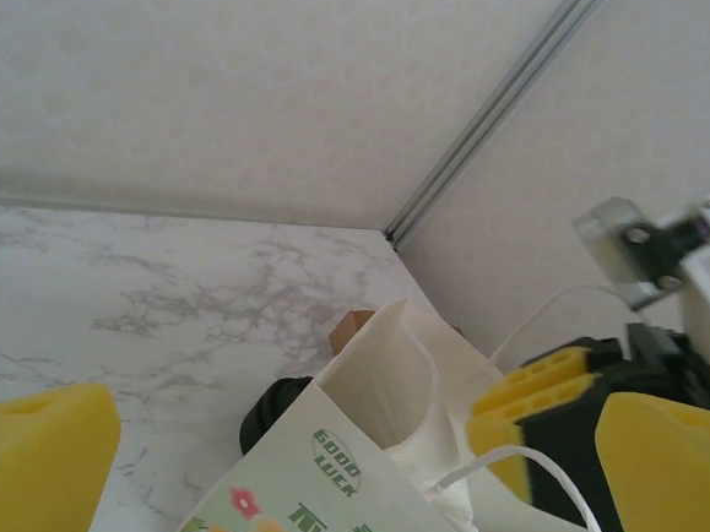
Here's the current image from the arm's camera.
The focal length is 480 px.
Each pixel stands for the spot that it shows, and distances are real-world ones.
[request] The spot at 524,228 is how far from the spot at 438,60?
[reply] ~12.3in
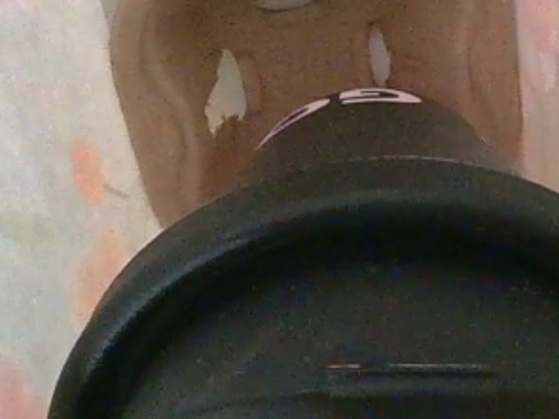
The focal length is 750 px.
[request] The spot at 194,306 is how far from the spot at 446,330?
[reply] ~1.2in
